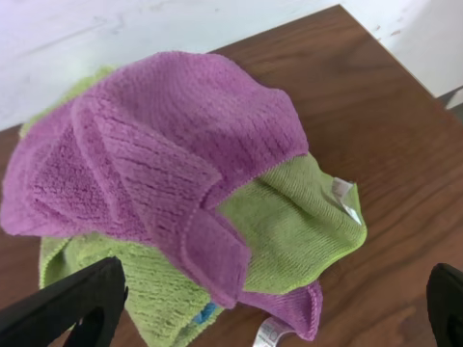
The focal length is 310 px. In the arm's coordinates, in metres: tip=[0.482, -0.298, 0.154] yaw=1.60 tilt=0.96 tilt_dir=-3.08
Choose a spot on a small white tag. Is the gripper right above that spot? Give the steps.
Small white tag: at (273, 329)
Spot straight below the gripper: (283, 323)
Gap right in the image ≈ -0.007 m
Gap up in the image ≈ -0.004 m
Image right, in the arm's axes = (cos(yaw), sin(yaw)) = (cos(1.60), sin(1.60)) = (-0.029, 1.000)
Image up, in the arm's axes = (-sin(yaw), cos(yaw)) = (-1.000, -0.029)
Move = gap right × image right + gap up × image up = -0.007 × (-0.029, 1.000) + (-0.004) × (-1.000, -0.029) = (0.004, -0.007) m
New position = tip + move = (0.482, -0.298) + (0.004, -0.007) = (0.486, -0.305) m
Distance to move = √(0.004² + (-0.007)²) = 0.008 m
Lined up (within 0.02 m)? 0.008 < 0.02, so yes
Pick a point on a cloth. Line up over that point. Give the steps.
Cloth: at (127, 167)
Spot straight below the gripper: (283, 323)
Gap right in the image ≈ -0.069 m
Gap up in the image ≈ 0.057 m
Image right, in the arm's axes = (cos(yaw), sin(yaw)) = (cos(1.60), sin(1.60)) = (-0.029, 1.000)
Image up, in the arm's axes = (-sin(yaw), cos(yaw)) = (-1.000, -0.029)
Move = gap right × image right + gap up × image up = -0.069 × (-0.029, 1.000) + 0.057 × (-1.000, -0.029) = (-0.055, -0.071) m
New position = tip + move = (0.482, -0.298) + (-0.055, -0.071) = (0.427, -0.369) m
Distance to move = √((-0.055)² + (-0.071)²) = 0.090 m
Lined up to begin with (within 0.02 m)? 0.090 ≥ 0.02, so no
